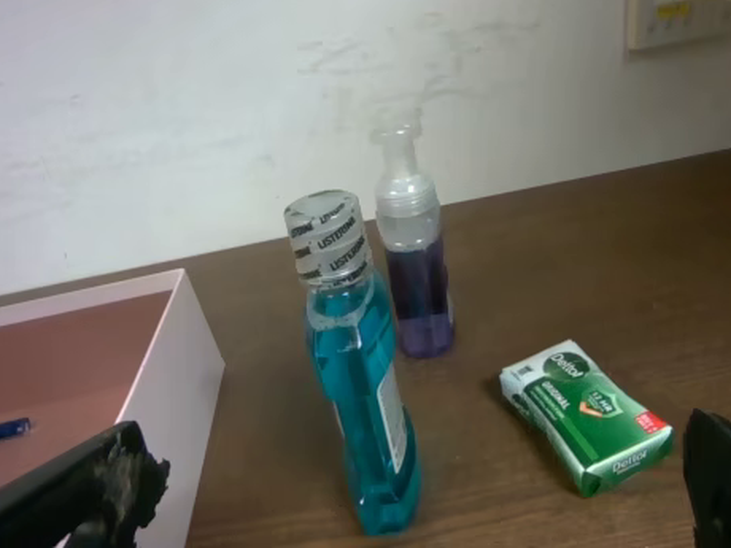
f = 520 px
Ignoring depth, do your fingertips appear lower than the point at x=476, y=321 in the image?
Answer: Yes.
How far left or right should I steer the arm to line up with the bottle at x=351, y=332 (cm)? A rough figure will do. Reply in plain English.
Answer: To be in line with the bottle at x=351, y=332, the fingertips should slide 2 cm left.
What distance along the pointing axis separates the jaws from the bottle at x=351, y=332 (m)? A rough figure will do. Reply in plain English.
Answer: The approach-axis offset between the TCP and the bottle at x=351, y=332 is 0.11 m.
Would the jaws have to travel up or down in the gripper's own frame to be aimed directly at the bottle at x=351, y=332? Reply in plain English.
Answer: For pointing at the bottle at x=351, y=332, the required vertical shift in the end effector's frame is down.
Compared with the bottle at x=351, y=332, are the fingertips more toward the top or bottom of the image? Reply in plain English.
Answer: The fingertips are nearer the bottom of the image than the bottle at x=351, y=332.
